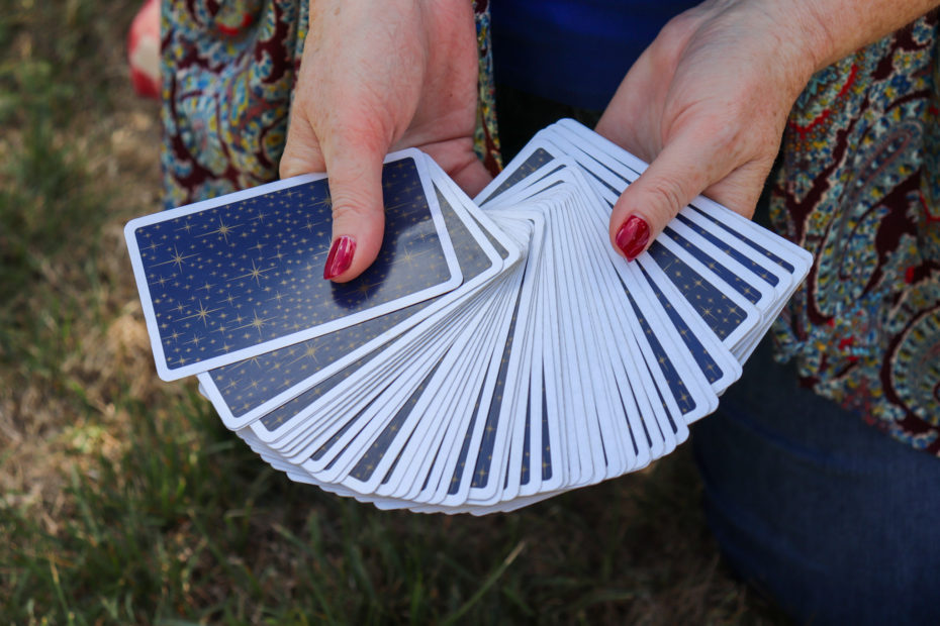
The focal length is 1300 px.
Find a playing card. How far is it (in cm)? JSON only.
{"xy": [279, 269], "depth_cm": 49.6}
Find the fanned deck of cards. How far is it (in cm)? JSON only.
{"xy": [459, 327], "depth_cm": 48.4}
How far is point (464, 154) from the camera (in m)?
0.558
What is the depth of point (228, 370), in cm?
48.1
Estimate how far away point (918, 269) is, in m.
0.556
